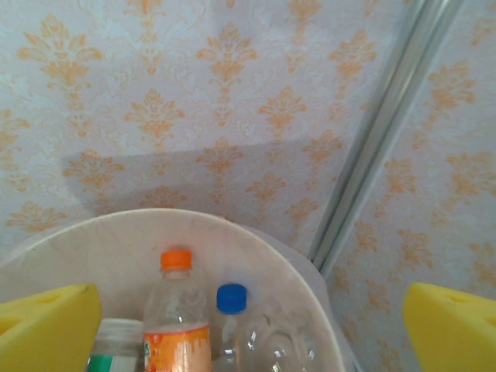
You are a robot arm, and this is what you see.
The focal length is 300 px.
Is the strip of image to the left of the round cream-white bin near (111, 251) wider than the strip to its right?

no

Moving the round cream-white bin near (111, 251) which way, right or left, would make it less off-centre in the picture?

right

